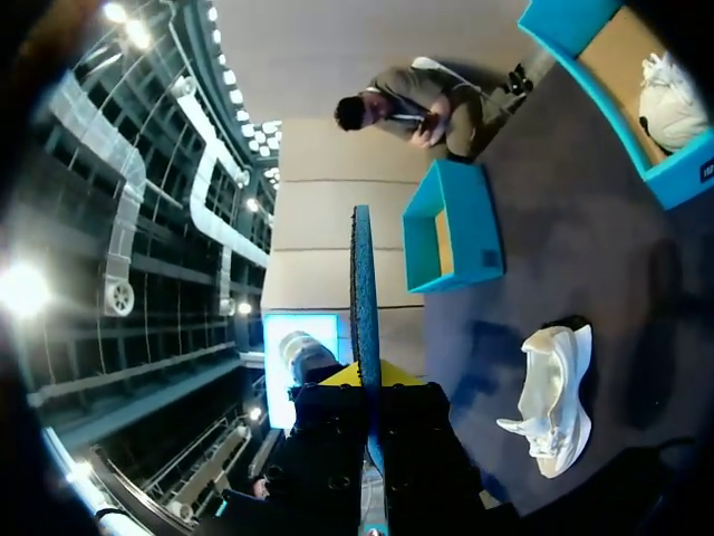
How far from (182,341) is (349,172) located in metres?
5.102

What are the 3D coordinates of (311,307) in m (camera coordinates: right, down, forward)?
(-0.544, 0.293, 2.026)

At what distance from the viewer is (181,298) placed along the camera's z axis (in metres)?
3.986

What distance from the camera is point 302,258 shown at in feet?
7.414

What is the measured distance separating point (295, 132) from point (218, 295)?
4681mm

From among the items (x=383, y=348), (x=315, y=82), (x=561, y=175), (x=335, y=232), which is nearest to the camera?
(x=561, y=175)

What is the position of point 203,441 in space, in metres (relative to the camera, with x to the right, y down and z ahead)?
(-4.033, 3.971, 3.387)

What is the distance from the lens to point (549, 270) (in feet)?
1.145

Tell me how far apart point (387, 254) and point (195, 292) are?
510.9 cm

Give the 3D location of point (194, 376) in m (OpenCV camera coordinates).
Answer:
(-3.998, 2.290, 3.766)

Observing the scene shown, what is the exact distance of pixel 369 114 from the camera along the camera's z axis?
0.999m

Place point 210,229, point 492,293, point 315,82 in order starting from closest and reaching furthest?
point 492,293, point 315,82, point 210,229

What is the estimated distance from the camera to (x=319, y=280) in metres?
2.163

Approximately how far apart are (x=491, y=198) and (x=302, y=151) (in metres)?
2.414

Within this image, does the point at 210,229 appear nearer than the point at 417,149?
No

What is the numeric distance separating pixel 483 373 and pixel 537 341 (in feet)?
1.151

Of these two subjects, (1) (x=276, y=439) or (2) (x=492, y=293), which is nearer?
(2) (x=492, y=293)

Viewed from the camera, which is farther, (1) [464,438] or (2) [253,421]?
(2) [253,421]

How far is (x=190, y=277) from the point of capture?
13.633ft

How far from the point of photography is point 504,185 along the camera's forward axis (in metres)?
0.463

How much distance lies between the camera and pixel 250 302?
648.9 centimetres

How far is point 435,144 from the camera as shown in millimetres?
1197

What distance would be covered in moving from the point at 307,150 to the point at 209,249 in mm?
4433
